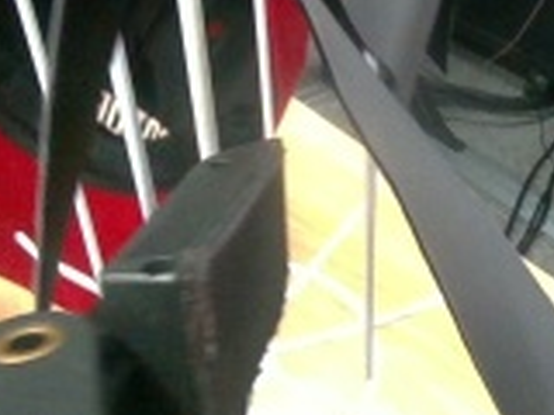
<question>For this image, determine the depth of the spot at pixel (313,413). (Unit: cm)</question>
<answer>50.3 cm</answer>
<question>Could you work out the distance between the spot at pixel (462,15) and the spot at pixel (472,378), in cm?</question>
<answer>147.1 cm</answer>
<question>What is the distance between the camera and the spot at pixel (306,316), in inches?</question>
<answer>22.1 in</answer>
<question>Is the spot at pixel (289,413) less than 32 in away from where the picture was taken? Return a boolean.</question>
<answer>true</answer>
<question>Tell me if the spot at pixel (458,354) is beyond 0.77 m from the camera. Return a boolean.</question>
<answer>false</answer>
